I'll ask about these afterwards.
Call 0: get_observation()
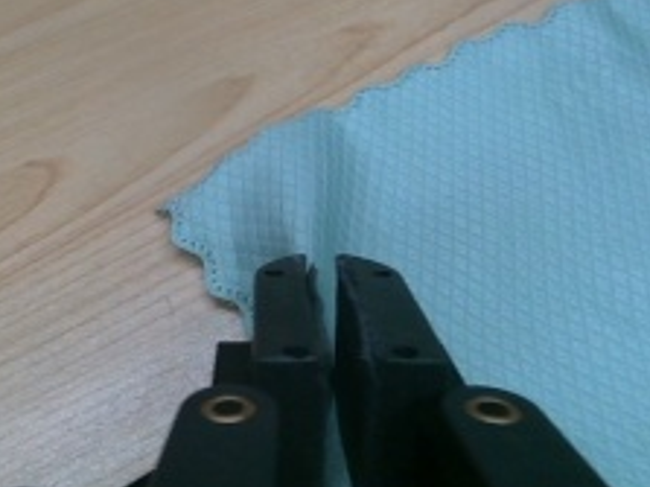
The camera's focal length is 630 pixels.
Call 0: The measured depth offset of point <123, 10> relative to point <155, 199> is 0.032 meters.
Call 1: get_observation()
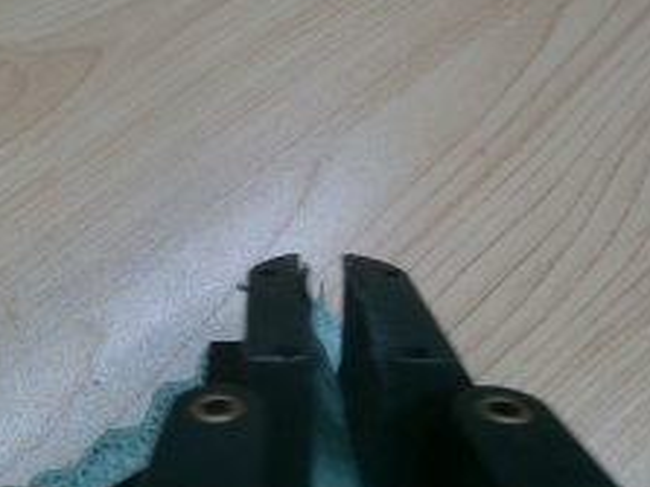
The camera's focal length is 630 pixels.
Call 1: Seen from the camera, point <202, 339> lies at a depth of 0.127 meters.
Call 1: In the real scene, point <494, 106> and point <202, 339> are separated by 0.101 meters, point to point.
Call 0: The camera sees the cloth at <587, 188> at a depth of 0.142 meters.
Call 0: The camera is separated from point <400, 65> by 0.160 meters.
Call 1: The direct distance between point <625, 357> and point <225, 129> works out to 0.104 meters.
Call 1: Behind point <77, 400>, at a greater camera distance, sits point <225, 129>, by 0.039 meters.
